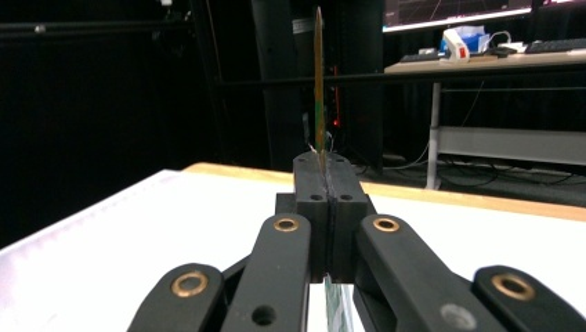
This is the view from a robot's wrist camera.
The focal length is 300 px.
how much farther is pixel (43, 187) compared to pixel (409, 255)
Answer in centimeters. -> 103.1 cm
how much farther is pixel (194, 109) compared to pixel (144, 192)
Answer in centimeters. -> 116.8 cm
how much farther is pixel (337, 91) compared to pixel (130, 277)
Answer in centimeters. -> 165.8 cm
Estimate how far from the lens pixel (35, 269) is. Answer in centimeters. -> 32.4 cm
